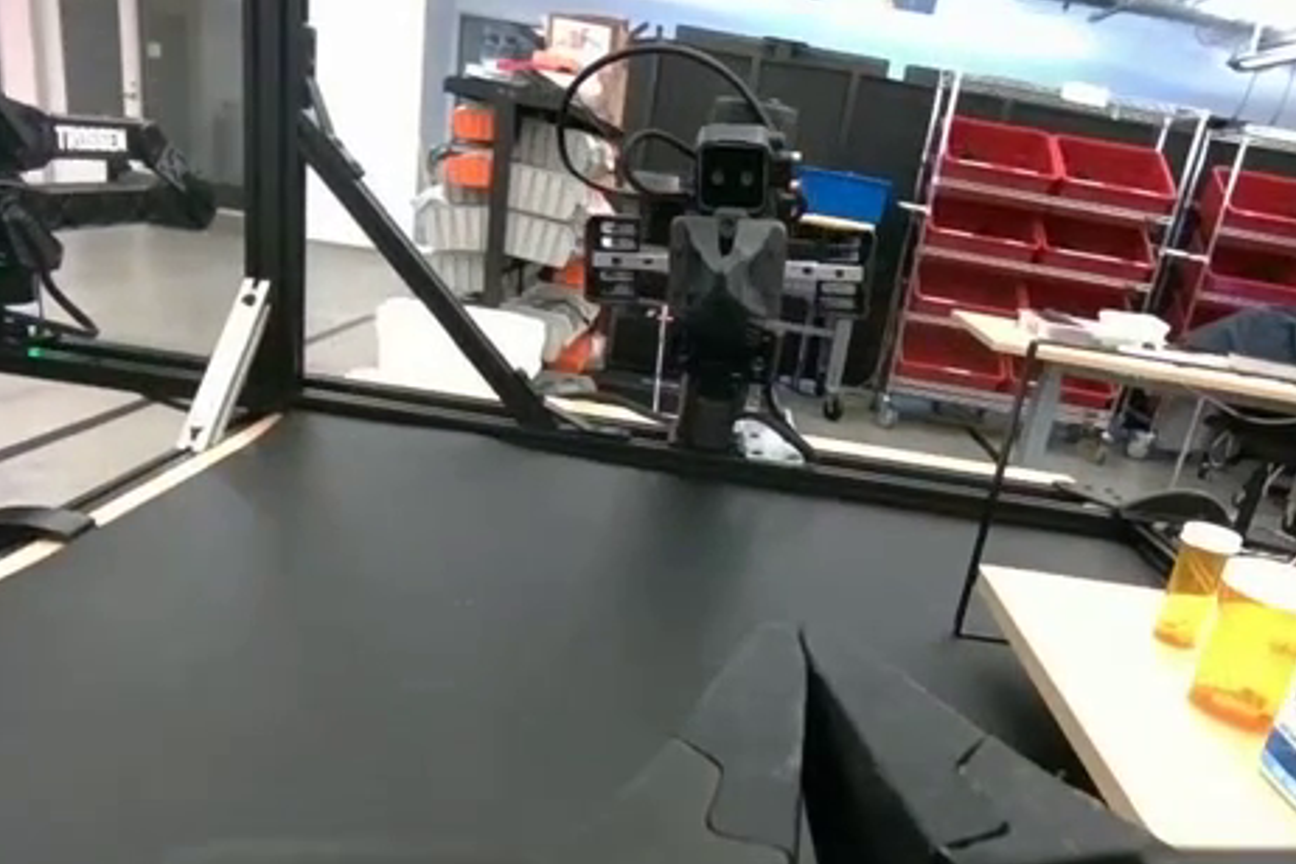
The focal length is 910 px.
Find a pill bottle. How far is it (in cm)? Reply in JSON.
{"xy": [1277, 598], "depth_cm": 37.8}
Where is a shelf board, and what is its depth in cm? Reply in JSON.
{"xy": [1072, 206], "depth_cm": 420.1}
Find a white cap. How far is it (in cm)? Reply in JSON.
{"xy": [1210, 537], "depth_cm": 45.4}
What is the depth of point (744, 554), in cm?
61.0
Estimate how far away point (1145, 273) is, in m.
4.320
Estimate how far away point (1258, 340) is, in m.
2.935
